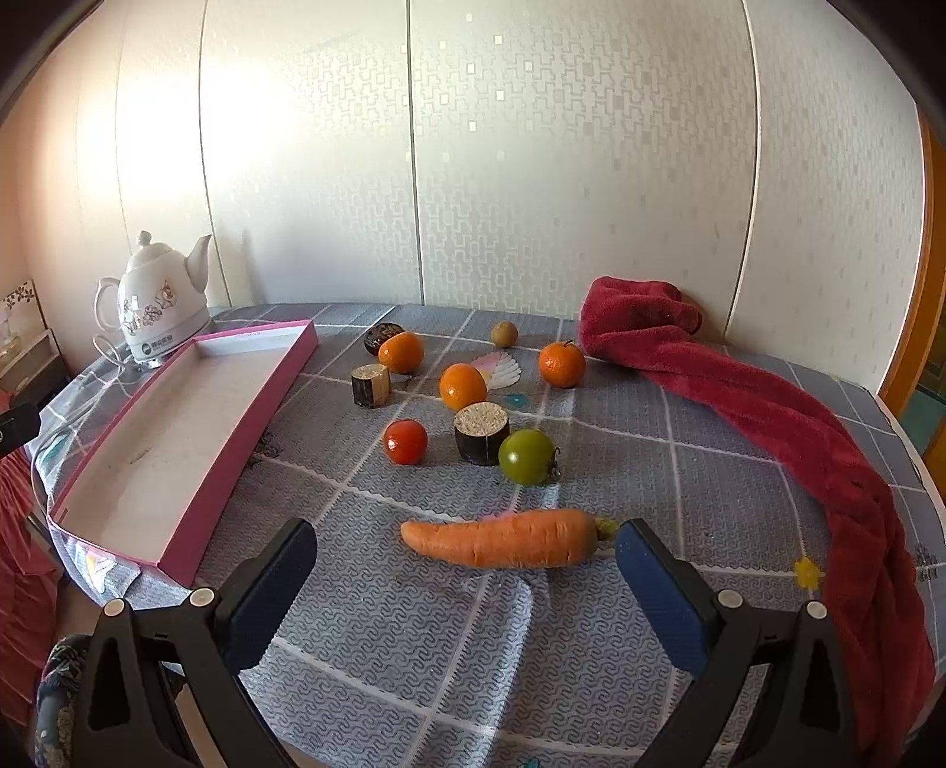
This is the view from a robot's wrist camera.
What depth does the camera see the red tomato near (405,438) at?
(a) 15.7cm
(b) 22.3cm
(b) 22.3cm

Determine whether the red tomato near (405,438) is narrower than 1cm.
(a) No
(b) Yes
(a) No

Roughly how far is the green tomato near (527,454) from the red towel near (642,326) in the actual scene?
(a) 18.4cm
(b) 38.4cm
(a) 18.4cm

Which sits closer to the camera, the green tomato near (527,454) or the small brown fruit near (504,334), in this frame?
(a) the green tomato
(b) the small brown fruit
(a) the green tomato

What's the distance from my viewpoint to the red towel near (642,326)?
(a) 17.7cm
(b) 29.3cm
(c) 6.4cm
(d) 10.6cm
(b) 29.3cm

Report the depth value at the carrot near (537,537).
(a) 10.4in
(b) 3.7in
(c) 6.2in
(c) 6.2in

